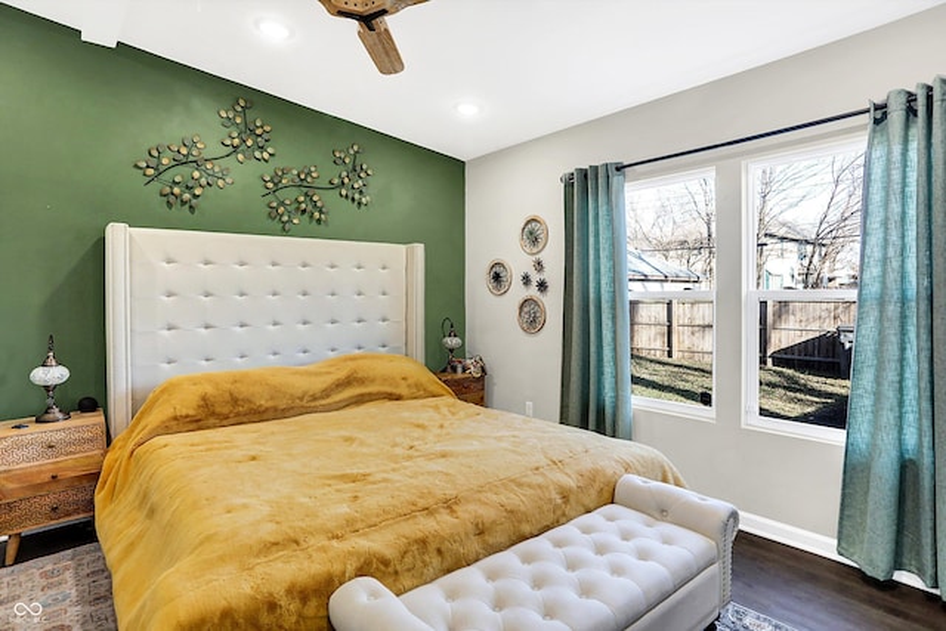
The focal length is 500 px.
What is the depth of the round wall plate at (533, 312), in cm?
402.0
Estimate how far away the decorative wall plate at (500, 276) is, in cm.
428.1
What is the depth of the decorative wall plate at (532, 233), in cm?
397.9
